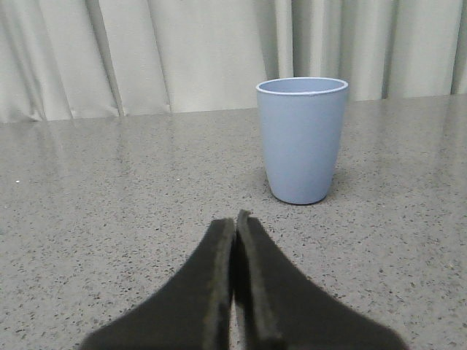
Input: Measured side to side, is the cup larger than 140 mm? Write 1 for yes and 0 for no.
Output: 0
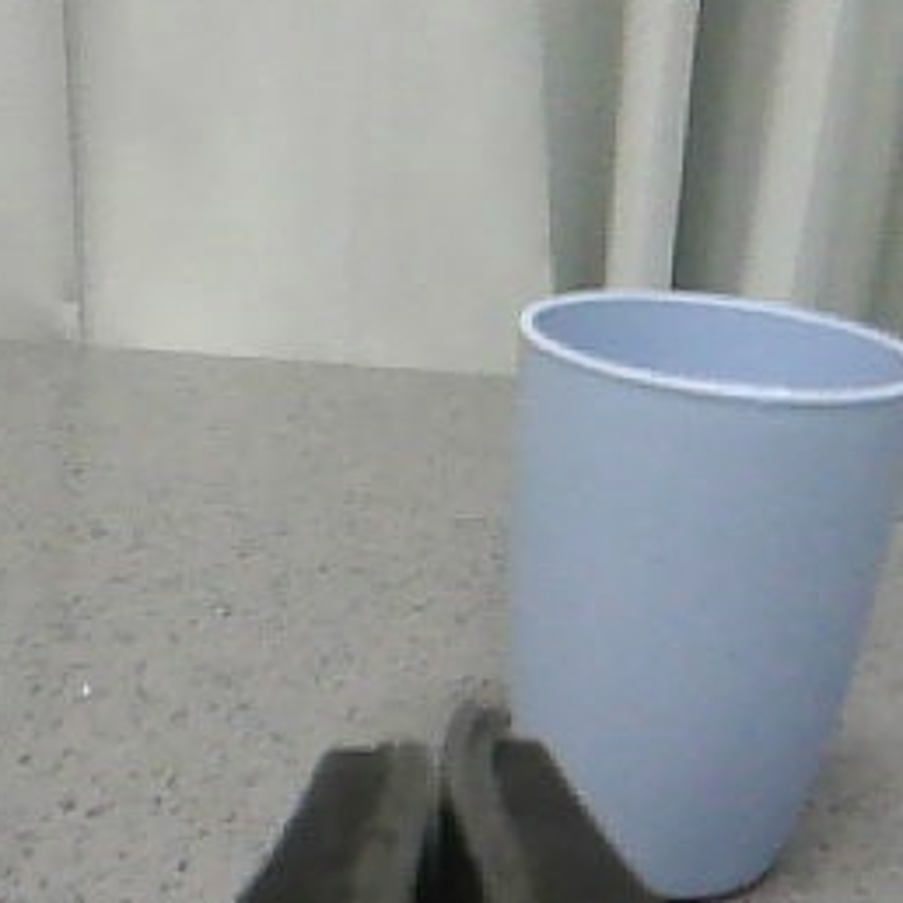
Input: Measured side to side, is the blue cup larger than 150 mm? Write 1 for yes and 0 for no.
Output: 0
